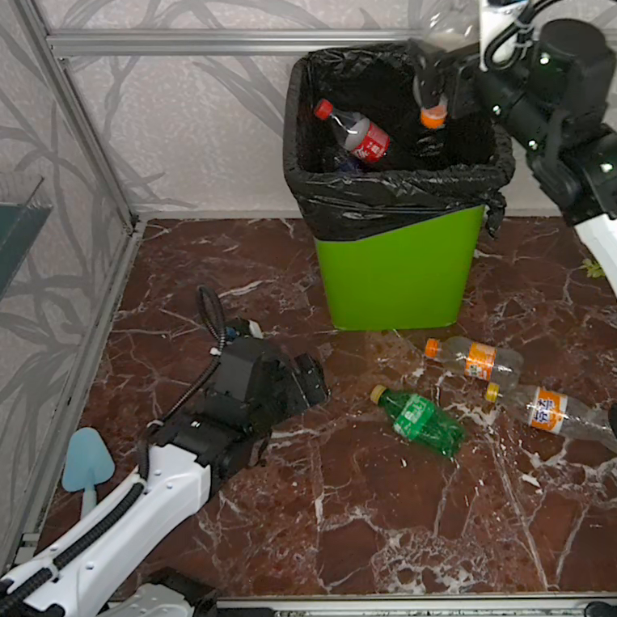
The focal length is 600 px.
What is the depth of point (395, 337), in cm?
105.2
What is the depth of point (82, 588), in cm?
43.9
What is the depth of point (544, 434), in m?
0.921
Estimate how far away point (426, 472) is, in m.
0.897
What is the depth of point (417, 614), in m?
0.785
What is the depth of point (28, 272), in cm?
95.8
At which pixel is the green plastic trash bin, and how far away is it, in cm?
(414, 276), 95.7 cm
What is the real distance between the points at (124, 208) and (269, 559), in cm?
78.7
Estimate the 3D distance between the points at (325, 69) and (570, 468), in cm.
72.2
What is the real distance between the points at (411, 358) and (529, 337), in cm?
22.0
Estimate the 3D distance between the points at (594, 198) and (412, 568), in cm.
57.1
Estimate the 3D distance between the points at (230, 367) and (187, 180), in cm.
68.7
